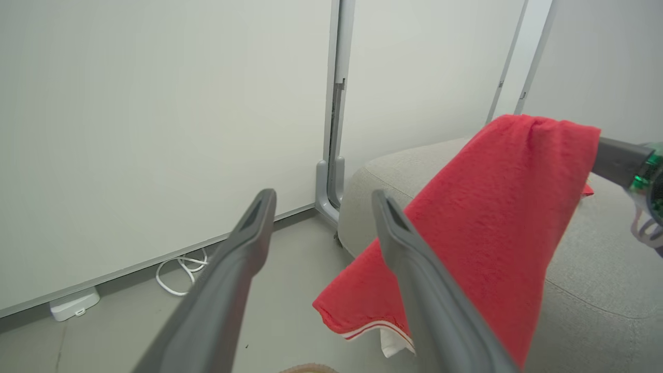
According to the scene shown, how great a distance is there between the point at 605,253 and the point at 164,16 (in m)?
0.824

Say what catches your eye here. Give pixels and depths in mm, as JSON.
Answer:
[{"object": "shorts", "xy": [492, 207], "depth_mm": 172}]

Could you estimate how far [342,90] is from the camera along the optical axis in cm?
78.7

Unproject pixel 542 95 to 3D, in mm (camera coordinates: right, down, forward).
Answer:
(1051, -410, 1225)

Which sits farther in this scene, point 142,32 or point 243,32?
point 243,32

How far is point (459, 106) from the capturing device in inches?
48.74

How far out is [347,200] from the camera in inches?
25.03

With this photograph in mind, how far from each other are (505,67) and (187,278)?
1711 millimetres

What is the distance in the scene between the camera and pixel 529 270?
0.157 m

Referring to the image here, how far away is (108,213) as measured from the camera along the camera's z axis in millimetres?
545

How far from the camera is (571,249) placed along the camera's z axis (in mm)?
341

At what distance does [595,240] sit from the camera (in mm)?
354

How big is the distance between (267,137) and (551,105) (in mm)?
1369

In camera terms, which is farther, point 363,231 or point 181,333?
point 363,231

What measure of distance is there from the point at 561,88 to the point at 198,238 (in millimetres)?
1626

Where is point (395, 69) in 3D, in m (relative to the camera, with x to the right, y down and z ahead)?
(0.225, -0.378, 0.881)

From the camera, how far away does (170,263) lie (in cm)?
73.4
